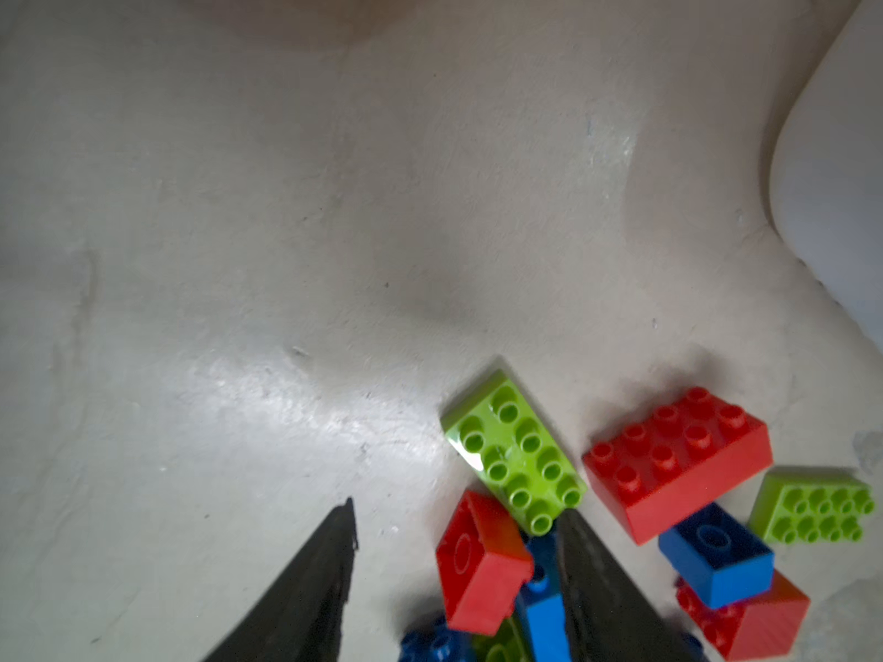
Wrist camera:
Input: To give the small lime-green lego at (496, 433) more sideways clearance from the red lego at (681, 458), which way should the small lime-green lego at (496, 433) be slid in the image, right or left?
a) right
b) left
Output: b
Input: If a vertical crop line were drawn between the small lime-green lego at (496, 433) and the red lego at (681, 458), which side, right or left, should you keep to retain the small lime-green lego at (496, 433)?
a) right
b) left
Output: b
